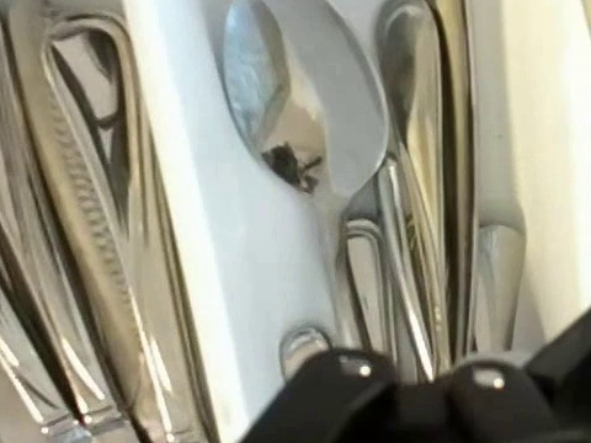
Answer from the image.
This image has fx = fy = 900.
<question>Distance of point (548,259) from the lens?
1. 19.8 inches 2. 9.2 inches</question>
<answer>2</answer>
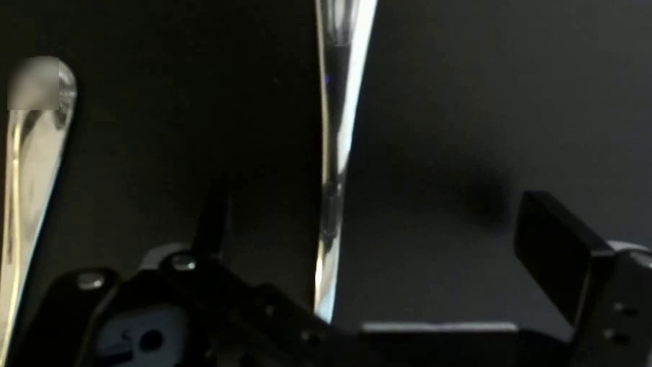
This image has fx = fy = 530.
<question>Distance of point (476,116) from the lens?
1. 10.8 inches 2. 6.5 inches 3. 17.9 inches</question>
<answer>2</answer>
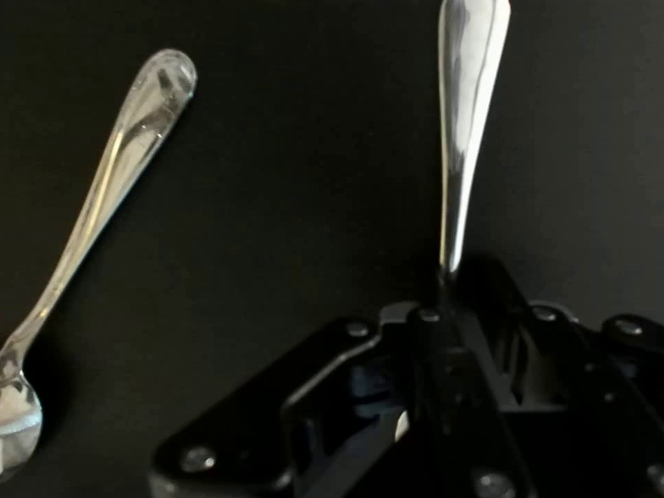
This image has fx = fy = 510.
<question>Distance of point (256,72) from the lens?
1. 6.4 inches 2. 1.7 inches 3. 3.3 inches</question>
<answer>1</answer>
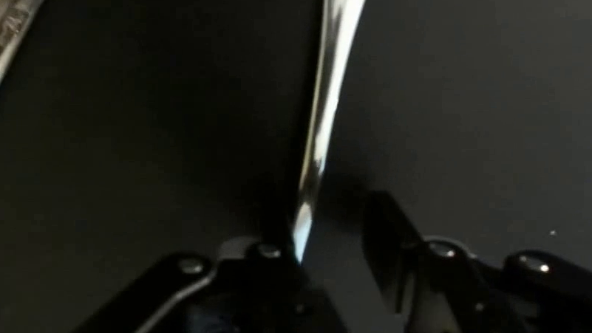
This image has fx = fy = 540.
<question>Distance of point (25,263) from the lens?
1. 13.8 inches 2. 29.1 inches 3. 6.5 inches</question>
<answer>3</answer>
